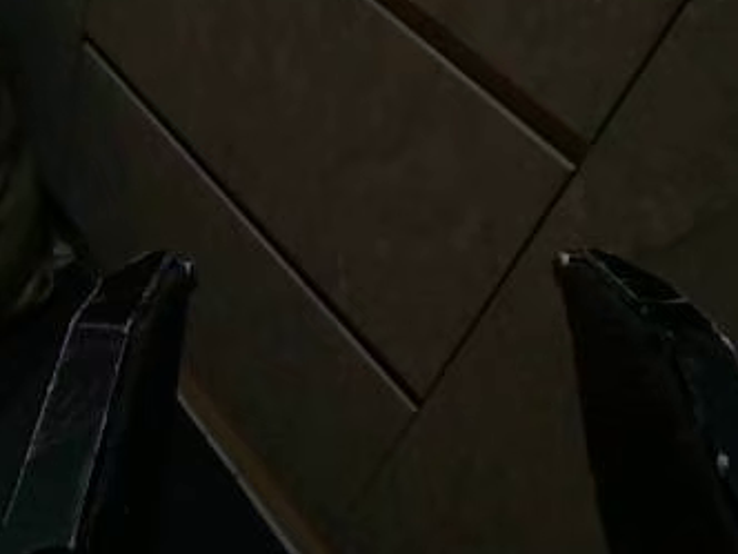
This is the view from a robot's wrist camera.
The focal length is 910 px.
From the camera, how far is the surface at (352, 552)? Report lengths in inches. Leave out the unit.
31.6

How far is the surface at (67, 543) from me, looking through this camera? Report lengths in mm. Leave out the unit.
68

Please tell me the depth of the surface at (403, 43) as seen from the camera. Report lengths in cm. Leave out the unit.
55.0

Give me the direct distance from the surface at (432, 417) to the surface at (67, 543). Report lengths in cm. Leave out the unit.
60.0

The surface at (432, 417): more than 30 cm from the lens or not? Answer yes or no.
yes

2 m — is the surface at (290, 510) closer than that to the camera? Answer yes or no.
yes

